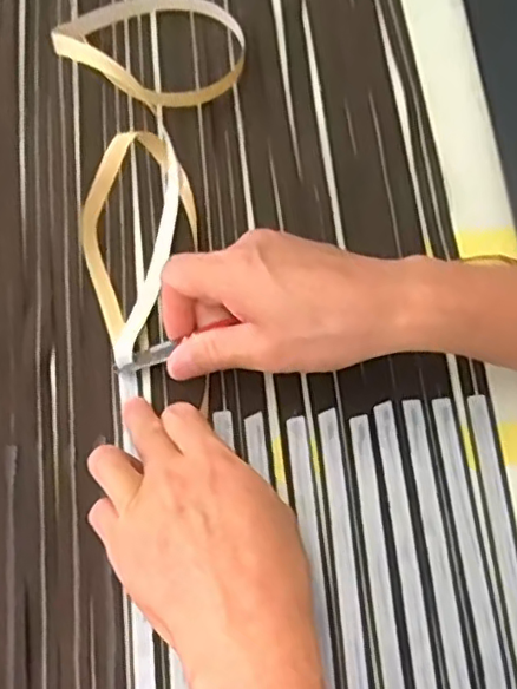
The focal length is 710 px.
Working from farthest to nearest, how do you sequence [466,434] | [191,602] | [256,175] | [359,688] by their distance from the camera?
[256,175], [466,434], [359,688], [191,602]

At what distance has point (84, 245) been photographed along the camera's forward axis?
43.2cm

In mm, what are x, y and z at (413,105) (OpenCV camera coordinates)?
(98, -147, 485)

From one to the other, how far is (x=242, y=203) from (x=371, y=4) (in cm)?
18.3

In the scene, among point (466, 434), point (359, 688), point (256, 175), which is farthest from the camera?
point (256, 175)

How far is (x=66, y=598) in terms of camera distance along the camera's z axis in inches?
13.45

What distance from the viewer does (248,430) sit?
384 mm

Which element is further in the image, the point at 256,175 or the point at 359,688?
the point at 256,175

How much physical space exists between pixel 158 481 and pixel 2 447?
11.9cm

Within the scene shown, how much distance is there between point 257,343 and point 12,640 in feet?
0.628

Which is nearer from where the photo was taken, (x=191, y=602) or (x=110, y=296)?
(x=191, y=602)

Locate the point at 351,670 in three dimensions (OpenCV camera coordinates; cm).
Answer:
(4.6, 16.1, 32.8)

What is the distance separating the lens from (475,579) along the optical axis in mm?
347

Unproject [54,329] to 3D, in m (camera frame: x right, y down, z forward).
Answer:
(-0.117, -0.007, 0.411)

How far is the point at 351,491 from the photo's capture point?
36.6 centimetres

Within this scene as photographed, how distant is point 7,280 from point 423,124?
0.274 meters

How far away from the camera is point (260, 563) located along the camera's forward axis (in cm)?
26.9

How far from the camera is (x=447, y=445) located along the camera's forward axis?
382 millimetres

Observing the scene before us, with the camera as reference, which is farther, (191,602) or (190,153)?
(190,153)

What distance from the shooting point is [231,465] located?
0.999ft

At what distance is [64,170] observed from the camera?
46.2cm

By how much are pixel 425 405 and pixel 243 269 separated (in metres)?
0.128

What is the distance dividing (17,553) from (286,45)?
14.55 inches
